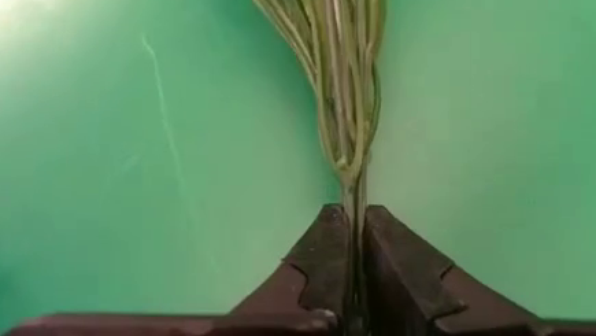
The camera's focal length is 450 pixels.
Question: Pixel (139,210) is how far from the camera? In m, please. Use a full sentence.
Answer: Pixel (139,210) sits 0.130 metres from the camera.

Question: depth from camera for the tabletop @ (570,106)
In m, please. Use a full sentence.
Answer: The tabletop @ (570,106) sits 0.147 metres from the camera.

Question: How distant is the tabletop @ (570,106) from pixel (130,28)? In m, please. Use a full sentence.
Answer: The distance of pixel (130,28) from the tabletop @ (570,106) is about 0.157 metres.

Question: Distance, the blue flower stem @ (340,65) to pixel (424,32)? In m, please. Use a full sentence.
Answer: From the blue flower stem @ (340,65) to pixel (424,32) it is 0.047 metres.

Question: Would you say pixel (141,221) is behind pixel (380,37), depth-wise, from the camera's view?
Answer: nope

